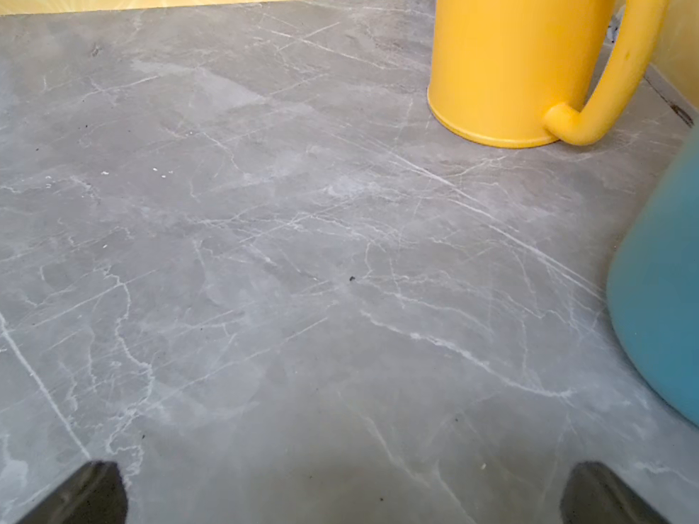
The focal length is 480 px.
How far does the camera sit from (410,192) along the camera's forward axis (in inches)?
10.17

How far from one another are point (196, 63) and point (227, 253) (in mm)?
187

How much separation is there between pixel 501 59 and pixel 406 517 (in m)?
0.199

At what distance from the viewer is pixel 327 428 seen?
0.595 feet

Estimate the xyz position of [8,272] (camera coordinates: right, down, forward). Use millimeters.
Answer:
(-166, 4, 226)

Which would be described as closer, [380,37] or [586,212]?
[586,212]

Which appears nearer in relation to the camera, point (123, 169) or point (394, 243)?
point (394, 243)

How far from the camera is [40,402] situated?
0.615 feet

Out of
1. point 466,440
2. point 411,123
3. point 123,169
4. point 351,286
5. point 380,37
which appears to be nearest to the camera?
point 466,440

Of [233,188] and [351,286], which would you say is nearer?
[351,286]

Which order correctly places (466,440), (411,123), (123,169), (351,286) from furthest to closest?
(411,123)
(123,169)
(351,286)
(466,440)

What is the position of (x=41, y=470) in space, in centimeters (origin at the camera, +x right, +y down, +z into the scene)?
(-11.1, 6.9, 17.4)

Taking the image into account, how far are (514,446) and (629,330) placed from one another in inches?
2.34

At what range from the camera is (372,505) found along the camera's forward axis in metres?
0.167

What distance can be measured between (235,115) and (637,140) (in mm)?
246

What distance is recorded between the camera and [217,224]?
0.801 feet

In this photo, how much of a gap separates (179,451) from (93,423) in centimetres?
3.7

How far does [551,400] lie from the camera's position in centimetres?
18.8

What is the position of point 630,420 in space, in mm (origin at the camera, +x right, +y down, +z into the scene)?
(101, 52, 184)

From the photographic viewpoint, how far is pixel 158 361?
0.648 ft

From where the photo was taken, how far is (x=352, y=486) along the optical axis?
0.558ft

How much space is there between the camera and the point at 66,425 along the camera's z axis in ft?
0.597

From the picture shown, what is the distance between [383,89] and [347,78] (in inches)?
1.13
